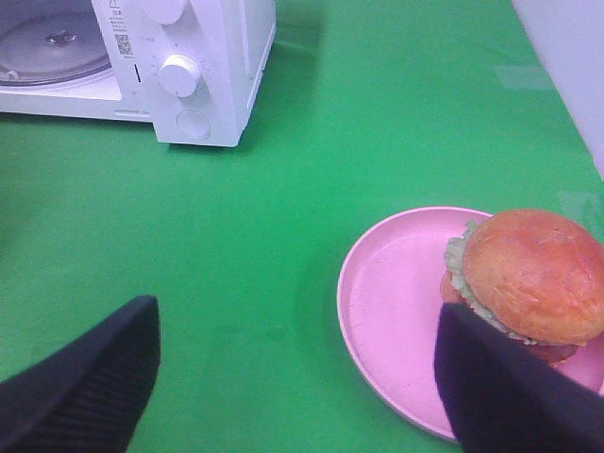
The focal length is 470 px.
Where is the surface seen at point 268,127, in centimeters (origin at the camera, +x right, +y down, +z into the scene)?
(-4.2, -9.9, 57.3)

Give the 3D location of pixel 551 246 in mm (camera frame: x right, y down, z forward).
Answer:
(153, 23, 294)

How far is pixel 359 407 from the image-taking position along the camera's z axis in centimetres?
35.0

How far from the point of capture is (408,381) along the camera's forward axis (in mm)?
361

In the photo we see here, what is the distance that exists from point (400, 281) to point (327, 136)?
21.7 cm

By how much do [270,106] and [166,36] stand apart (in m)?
0.19

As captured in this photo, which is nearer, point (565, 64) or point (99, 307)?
point (99, 307)

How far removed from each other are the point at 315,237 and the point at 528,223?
0.20 metres

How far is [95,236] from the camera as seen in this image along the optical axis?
0.46 m

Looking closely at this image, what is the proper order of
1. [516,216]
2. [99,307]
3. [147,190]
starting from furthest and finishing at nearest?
1. [147,190]
2. [99,307]
3. [516,216]

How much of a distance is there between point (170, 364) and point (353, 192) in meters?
0.25

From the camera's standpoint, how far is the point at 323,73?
65.3 cm

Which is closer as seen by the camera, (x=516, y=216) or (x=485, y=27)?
(x=516, y=216)

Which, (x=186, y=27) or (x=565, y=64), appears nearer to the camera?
(x=186, y=27)

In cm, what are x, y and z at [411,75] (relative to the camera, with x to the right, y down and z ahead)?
(14.7, -18.2, 64.8)

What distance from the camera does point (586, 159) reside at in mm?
541

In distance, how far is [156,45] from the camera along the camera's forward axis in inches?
17.41

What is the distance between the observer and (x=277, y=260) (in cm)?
44.0

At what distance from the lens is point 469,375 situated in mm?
104

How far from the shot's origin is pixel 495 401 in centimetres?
9.3

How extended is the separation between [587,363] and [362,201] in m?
0.24

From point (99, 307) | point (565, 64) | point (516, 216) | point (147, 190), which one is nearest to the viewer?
point (516, 216)

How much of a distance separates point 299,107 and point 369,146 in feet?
0.37
